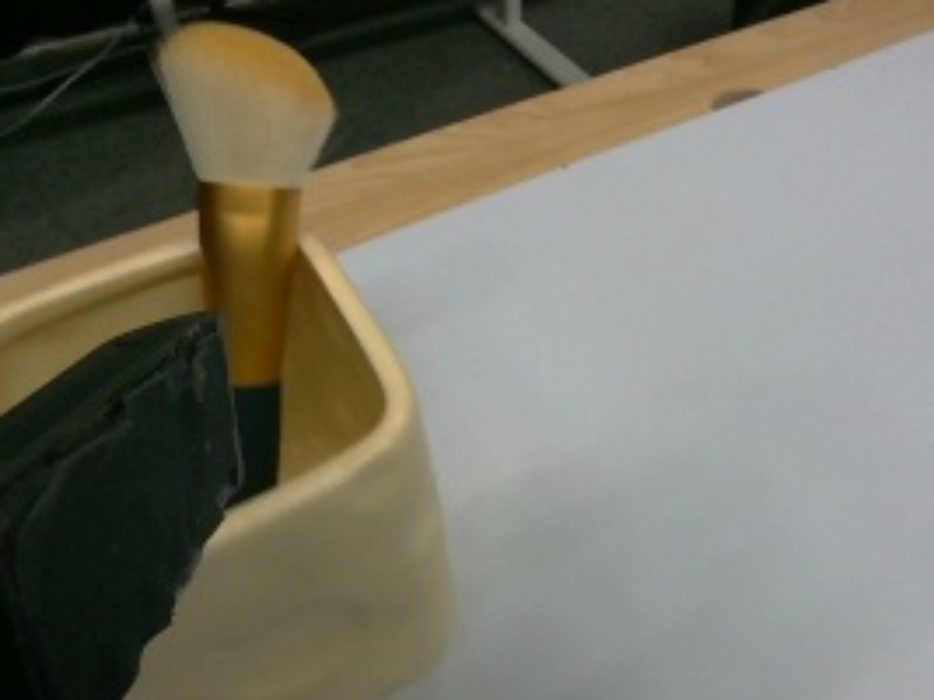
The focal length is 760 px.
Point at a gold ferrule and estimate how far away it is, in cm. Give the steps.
Pixel: (246, 211)
Opposite edges: (250, 187), (250, 383)
Span in the image = 383 − 187 = 196 px
Actual span ≈ 4.4 cm
Distance from the camera = focal length × actual span ÷ span in the image = 760 × 4.4 ÷ 196 = 17.1 cm
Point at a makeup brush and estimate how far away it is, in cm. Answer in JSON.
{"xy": [246, 89], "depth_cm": 15.4}
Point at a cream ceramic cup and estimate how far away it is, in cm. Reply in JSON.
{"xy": [306, 628], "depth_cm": 15.6}
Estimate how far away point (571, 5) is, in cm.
193.1
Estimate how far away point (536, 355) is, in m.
0.302
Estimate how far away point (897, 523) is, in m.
0.251
